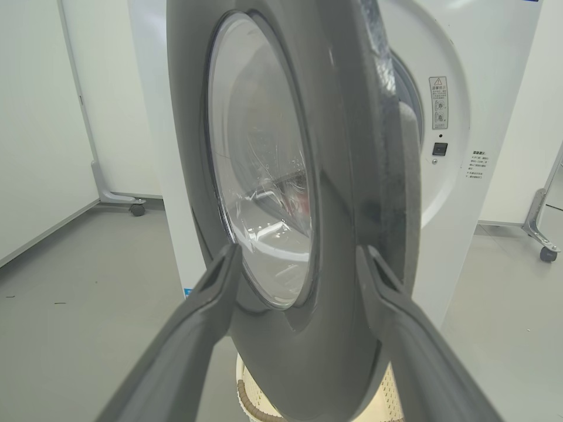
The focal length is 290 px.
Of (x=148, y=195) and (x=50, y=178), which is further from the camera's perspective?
(x=148, y=195)

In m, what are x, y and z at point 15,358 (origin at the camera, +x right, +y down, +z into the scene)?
(-0.562, 0.312, 0.613)

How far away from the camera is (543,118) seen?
826 millimetres

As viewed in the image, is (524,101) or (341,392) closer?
(341,392)

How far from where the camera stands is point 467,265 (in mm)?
887

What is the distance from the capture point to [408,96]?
39.8 centimetres

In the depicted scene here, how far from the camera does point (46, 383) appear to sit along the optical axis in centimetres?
56.3

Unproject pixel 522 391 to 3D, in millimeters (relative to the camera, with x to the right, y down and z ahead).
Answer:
(473, 356, 507)

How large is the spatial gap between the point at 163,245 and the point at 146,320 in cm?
35.4

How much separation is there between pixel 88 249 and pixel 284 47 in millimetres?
1121

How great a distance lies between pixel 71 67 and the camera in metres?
0.967

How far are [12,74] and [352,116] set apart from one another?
42.75 inches

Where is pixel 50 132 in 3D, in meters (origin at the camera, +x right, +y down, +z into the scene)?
(-0.738, -0.252, 0.935)

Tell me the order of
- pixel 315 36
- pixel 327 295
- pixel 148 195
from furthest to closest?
pixel 148 195, pixel 327 295, pixel 315 36

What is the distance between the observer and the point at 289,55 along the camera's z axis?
115mm

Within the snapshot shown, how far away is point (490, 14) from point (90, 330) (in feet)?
3.141

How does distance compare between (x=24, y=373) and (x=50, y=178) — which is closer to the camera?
(x=24, y=373)

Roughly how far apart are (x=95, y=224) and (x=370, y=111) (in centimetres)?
131.4

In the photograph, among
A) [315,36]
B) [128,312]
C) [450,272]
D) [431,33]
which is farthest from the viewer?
[128,312]

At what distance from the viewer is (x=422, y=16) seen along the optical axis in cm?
34.5

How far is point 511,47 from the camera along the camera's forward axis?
34.0 cm

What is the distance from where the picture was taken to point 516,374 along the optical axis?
0.540 metres

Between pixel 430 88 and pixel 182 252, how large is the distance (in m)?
0.515
